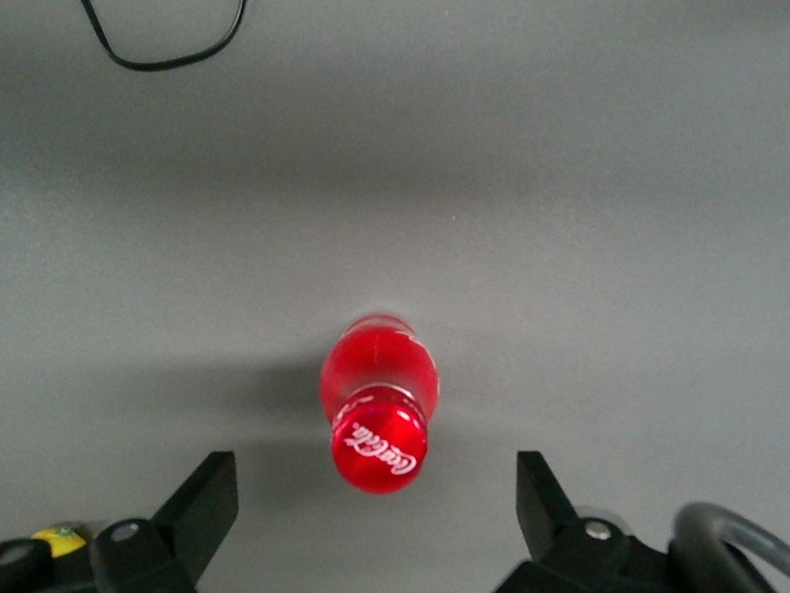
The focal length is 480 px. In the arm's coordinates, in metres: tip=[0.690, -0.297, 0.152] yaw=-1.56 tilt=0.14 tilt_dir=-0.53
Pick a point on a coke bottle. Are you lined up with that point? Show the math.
Coke bottle: pixel (378, 402)
Where the gripper would land: (370, 460)
Offset right in the picture ≈ 0.003 m
Offset up in the picture ≈ 0.022 m
Picture right, in the arm's axes = (cos(yaw), sin(yaw)) = (cos(-1.56), sin(-1.56)) = (0.011, -1.000)
Picture up, in the arm's axes = (-sin(yaw), cos(yaw)) = (1.000, 0.011)
Move = offset right × picture right + offset up × picture up = 0.003 × (0.011, -1.000) + 0.022 × (1.000, 0.011) = (0.022, -0.003) m
Target = tip + move = (0.690, -0.297) + (0.022, -0.003) = (0.712, -0.300) m
Distance to move = √(0.022² + (-0.003)²) = 0.022 m
Lined up (within 0.02 m)? 0.022 ≥ 0.02, so no
